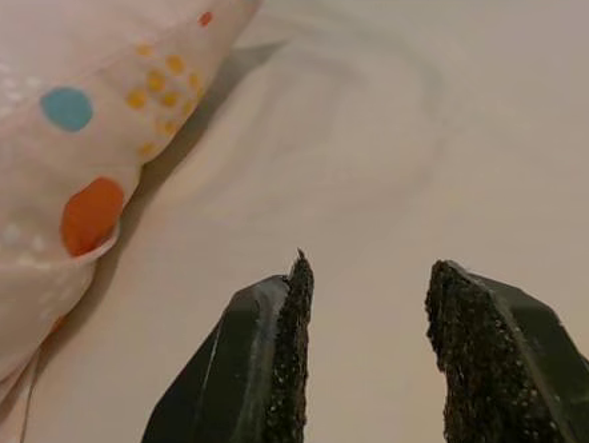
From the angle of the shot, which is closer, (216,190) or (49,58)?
(49,58)

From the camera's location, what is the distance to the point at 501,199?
0.33 m

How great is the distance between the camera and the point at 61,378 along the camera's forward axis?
0.924ft

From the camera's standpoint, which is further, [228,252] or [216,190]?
[216,190]

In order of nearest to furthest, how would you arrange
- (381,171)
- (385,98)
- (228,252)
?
(228,252), (381,171), (385,98)

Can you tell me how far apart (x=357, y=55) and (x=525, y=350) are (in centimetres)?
52.6

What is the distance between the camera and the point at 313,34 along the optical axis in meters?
0.64

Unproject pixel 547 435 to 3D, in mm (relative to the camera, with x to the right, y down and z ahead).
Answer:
(29, 24, 59)

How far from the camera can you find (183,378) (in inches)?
2.79

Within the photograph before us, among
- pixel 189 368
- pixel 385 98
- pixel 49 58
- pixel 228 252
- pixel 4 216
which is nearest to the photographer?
pixel 189 368

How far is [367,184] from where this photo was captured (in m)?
0.37

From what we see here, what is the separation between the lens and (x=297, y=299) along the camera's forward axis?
8.9 centimetres

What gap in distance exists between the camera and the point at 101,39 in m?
0.34

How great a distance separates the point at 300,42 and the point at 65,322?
42.8cm

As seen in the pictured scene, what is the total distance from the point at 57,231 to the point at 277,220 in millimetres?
135

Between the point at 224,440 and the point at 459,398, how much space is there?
4.7cm

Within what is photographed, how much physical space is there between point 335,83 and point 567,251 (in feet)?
0.94

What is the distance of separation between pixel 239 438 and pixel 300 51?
22.50 inches

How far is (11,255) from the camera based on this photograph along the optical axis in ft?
0.82

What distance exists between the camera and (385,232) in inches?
12.91

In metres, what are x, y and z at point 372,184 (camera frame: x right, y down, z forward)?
(0.054, -0.025, 0.371)

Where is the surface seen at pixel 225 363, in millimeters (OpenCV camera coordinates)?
(-9, 19, 71)

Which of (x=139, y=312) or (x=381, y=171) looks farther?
(x=381, y=171)
